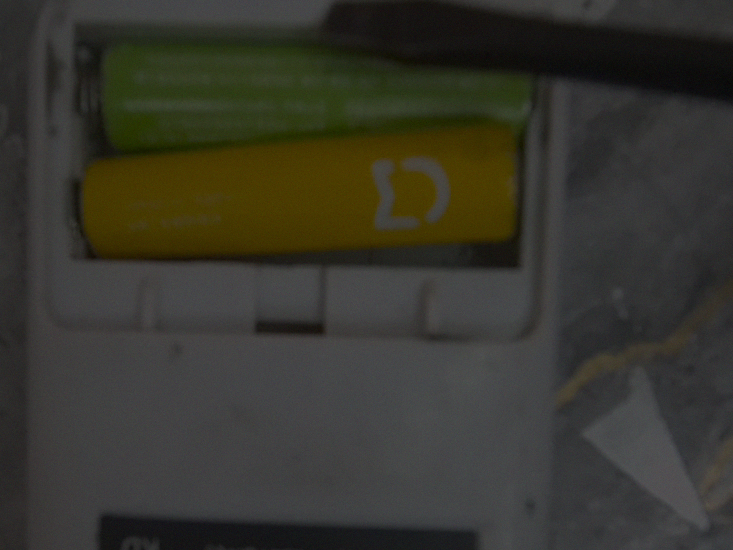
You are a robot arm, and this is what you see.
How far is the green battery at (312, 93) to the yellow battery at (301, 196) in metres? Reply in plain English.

Straight line: 0.010 meters.

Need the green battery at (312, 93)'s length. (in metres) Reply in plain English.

Best guess, 0.042 meters.

